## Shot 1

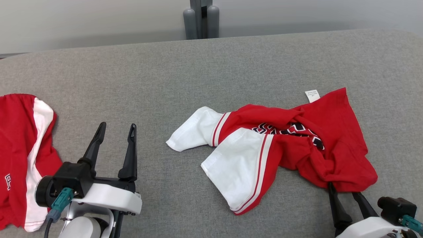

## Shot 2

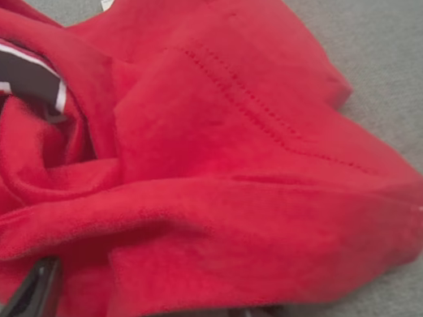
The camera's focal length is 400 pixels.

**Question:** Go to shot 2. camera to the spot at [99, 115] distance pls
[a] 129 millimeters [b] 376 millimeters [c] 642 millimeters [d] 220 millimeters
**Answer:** [a] 129 millimeters

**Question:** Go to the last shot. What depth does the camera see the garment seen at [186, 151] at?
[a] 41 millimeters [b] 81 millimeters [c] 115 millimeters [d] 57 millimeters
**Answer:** [c] 115 millimeters

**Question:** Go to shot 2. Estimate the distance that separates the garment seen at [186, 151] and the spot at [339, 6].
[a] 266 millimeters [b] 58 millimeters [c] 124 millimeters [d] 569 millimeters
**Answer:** [c] 124 millimeters

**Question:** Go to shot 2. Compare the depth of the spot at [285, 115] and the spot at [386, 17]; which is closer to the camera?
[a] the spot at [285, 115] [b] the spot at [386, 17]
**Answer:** [a] the spot at [285, 115]

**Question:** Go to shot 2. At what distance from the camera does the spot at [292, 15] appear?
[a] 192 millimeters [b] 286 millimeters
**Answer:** [a] 192 millimeters

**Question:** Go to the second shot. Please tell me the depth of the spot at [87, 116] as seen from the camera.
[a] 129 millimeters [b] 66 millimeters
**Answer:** [a] 129 millimeters

